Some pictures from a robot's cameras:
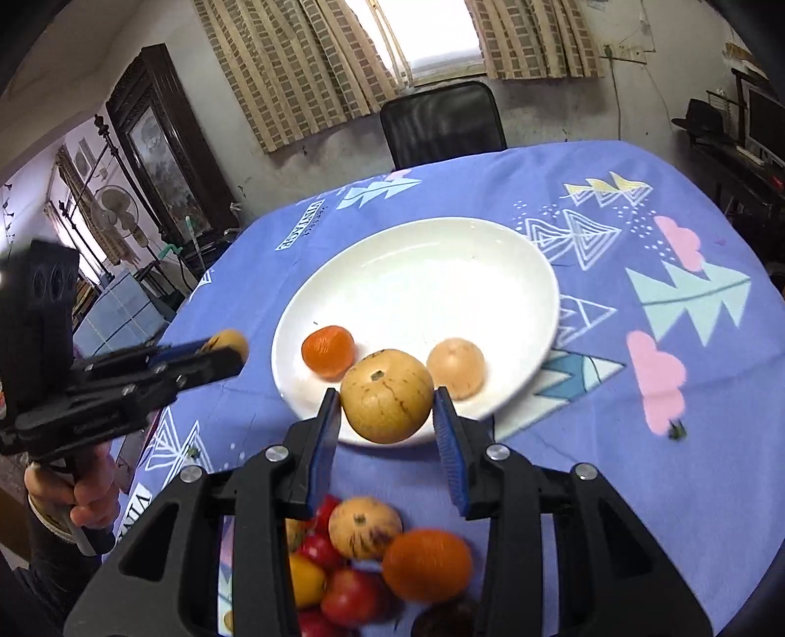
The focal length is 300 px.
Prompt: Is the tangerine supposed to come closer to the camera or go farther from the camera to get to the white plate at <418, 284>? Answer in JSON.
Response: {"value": "farther"}

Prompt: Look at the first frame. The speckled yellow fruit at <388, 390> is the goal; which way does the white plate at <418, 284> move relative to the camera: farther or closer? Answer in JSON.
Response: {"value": "closer"}

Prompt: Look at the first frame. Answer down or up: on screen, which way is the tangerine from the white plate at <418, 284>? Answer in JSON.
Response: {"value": "down"}

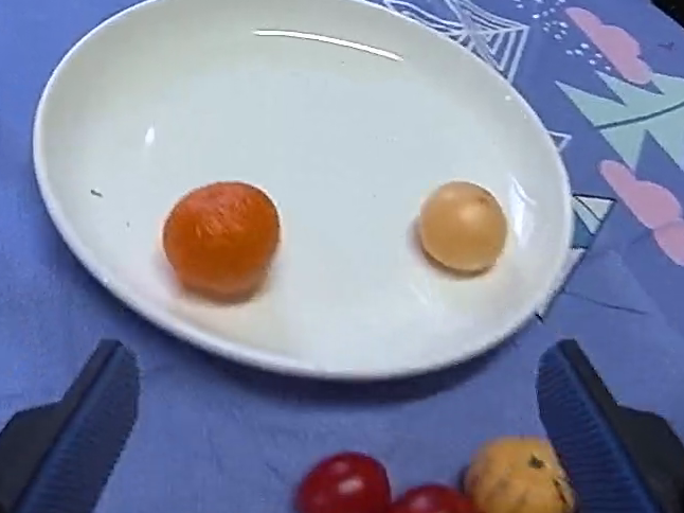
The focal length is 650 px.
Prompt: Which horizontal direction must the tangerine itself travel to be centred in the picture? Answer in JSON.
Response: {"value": "right"}

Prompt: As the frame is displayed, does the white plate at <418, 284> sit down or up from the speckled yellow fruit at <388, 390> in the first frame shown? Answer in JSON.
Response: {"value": "up"}

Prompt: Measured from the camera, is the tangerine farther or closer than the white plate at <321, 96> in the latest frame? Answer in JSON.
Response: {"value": "closer"}

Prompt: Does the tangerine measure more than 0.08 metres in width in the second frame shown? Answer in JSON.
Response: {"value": false}

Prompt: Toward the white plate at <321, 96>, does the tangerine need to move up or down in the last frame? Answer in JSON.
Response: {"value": "up"}

